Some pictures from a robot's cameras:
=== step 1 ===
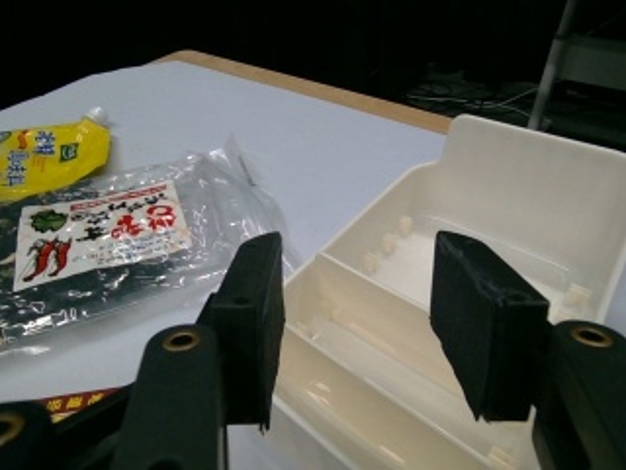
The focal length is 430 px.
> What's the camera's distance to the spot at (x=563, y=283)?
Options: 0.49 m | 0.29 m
0.29 m
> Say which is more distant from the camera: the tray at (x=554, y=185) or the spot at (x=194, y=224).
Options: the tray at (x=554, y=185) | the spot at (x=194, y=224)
the spot at (x=194, y=224)
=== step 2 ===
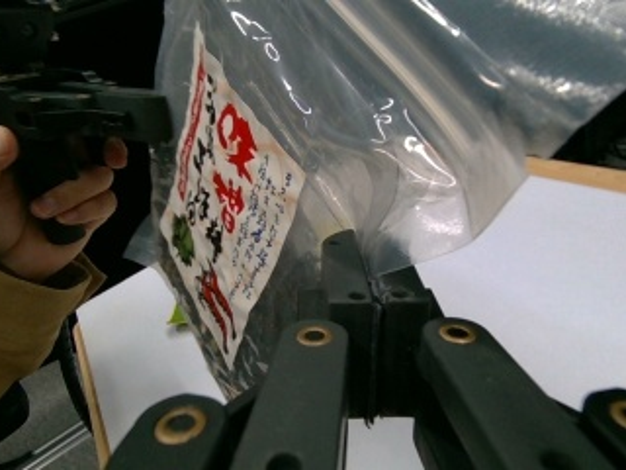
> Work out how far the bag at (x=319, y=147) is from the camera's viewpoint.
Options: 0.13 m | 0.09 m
0.13 m
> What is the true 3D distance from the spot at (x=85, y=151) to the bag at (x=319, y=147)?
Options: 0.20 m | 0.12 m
0.20 m
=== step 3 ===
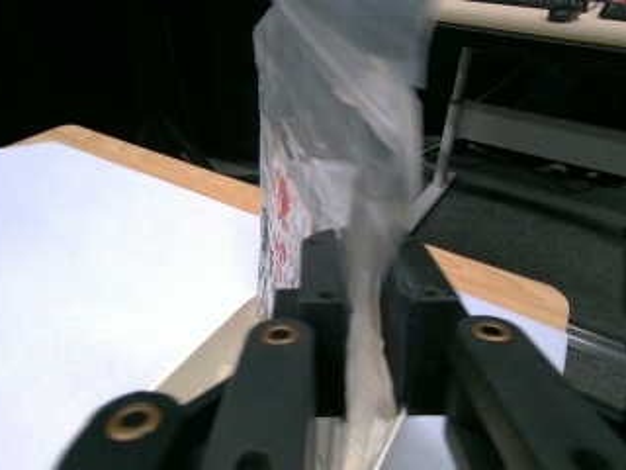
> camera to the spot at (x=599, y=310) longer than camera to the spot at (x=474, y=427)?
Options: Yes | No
Yes
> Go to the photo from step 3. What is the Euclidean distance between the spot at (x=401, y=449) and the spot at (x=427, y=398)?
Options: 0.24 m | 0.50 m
0.24 m
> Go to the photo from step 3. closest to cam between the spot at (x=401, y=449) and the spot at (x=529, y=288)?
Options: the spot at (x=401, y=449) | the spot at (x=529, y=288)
the spot at (x=401, y=449)
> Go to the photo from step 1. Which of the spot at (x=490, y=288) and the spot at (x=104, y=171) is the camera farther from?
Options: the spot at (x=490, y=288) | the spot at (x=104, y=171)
the spot at (x=104, y=171)
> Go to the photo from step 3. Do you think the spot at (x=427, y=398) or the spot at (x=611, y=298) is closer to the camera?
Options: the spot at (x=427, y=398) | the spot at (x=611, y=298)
the spot at (x=427, y=398)
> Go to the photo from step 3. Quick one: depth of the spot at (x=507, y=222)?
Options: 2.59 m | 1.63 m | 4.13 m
1.63 m
